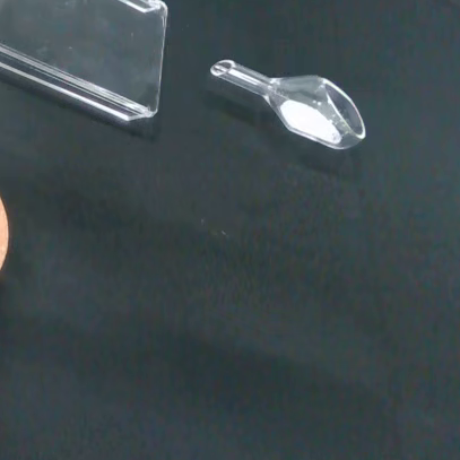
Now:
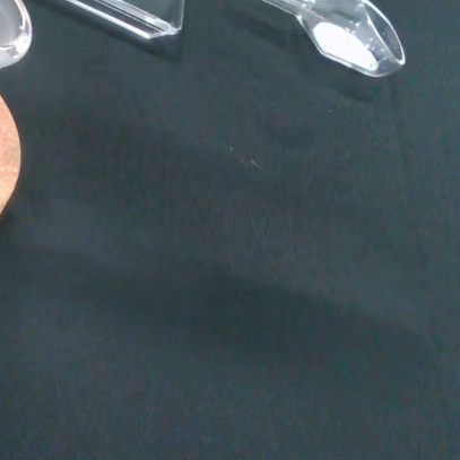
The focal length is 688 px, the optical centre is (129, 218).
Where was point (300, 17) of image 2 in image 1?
[267, 97]
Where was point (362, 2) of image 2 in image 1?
[323, 83]
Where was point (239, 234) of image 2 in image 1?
[208, 300]
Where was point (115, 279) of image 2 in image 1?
[94, 344]
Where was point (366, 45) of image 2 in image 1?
[330, 120]
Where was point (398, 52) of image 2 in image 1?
[358, 127]
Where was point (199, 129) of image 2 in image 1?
[173, 203]
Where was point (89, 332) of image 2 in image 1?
[69, 393]
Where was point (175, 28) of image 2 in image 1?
[152, 111]
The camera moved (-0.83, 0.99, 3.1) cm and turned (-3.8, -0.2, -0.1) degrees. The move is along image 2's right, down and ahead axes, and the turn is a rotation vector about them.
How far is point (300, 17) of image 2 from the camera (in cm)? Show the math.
Match in image 1: (267, 97)
Lens distortion: small
With the camera's turn undone = (267, 97) rotated by (3.8, 0.2, 0.1) degrees = (272, 49)
Parallax in y = 49 − 17 = 32 px
Pixels from centre = 49 − 218 = -169 px
Depth = (focal length × move down − pixels from centre × move ahead) / parallax = (688 × 0.99 − (-169) × 3.1) / 32 = (681.12 − (-523.9)) / 32 = 1205.02 / 32 = 37.7 cm
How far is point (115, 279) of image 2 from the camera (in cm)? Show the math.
Match in image 1: (94, 344)
Lens distortion: small
With the camera's turn undone = (94, 344) rotated by (3.8, 0.2, 0.1) degrees = (97, 297)
Parallax in x = 97 − 115 = -18 px
Pixels from centre = 97 − 129 = -32 px
Depth = (focal length × move right − pixels from centre × move ahead) / parallax = (688 × (-0.83) − (-32) × 3.1) / (-18) = (-571.04 − (-99.2)) / (-18) = -471.84 / (-18) = 26.2 cm
